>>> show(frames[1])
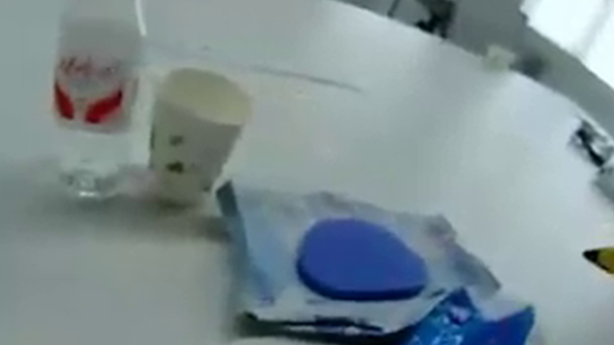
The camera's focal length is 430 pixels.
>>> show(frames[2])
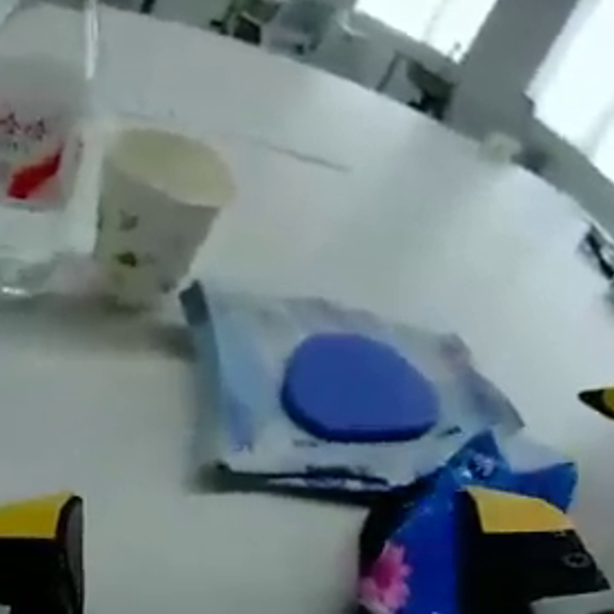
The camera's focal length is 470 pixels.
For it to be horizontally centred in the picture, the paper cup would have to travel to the right.
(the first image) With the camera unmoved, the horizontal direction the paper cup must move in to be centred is right.
